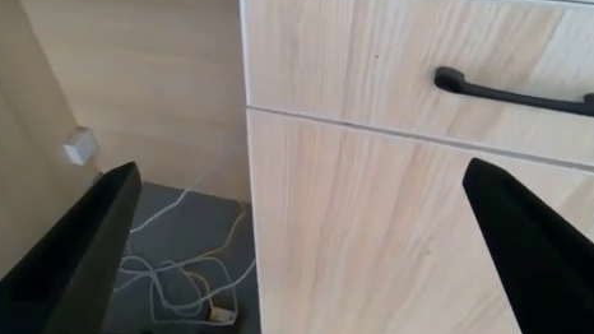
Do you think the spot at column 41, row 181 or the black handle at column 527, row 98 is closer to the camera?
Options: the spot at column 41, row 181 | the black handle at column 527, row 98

the black handle at column 527, row 98

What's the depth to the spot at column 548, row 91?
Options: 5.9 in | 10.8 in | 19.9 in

10.8 in

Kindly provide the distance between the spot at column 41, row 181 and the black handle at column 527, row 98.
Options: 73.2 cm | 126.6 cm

126.6 cm

